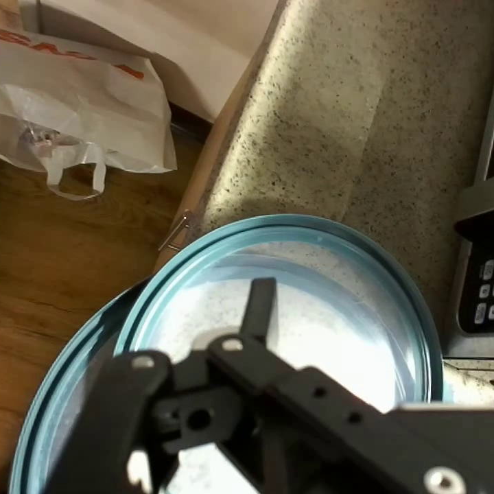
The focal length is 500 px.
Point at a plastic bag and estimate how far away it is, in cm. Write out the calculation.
Location: (59, 103)
Opposite edges: (40, 172), (71, 40)
Size in pixels = √((71 - 40)² + (172 - 40)²) = 136 px
Physical size ≈ 26.3 cm
Depth = focal length · physical size / size in pixels = 500 · 26.3 / 136 = 96.7 cm
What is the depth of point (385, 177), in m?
0.488
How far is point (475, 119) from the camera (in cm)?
55.3
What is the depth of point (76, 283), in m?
1.114
